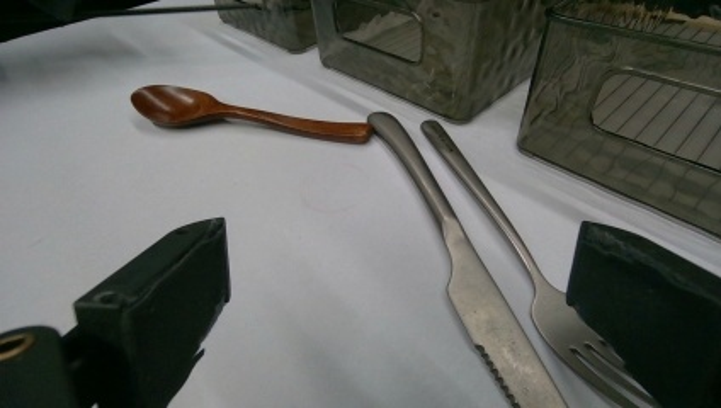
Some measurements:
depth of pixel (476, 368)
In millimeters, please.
133 millimeters.
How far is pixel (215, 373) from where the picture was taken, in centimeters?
14.2 centimeters.
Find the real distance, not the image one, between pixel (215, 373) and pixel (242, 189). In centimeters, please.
10.4 centimeters.
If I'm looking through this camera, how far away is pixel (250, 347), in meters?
0.148 meters.
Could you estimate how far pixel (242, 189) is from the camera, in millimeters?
214 millimeters.
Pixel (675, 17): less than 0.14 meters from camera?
Nope.
